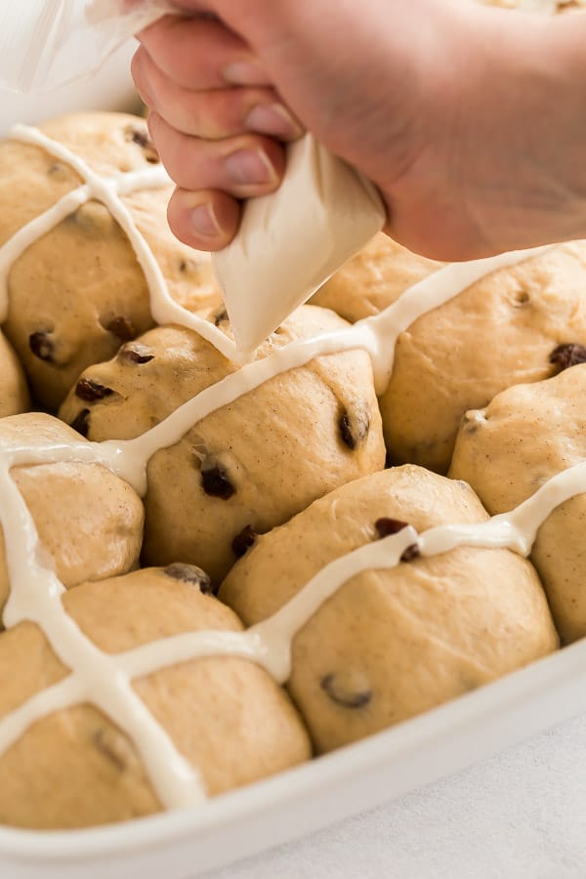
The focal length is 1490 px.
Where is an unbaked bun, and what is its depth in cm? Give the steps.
Location: (393, 608)
Opposite edges: (223, 600), (548, 611)
Apparent size = sqrt((548 - 223)**2 + (611 - 600)**2) = 325 px
Real size ~ 7.0 cm
Distance = focal length * real size / apparent size = 1490 * 7.0 / 325 = 32.1 cm
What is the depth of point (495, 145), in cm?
30.1
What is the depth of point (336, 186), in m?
0.309
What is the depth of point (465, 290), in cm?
39.0
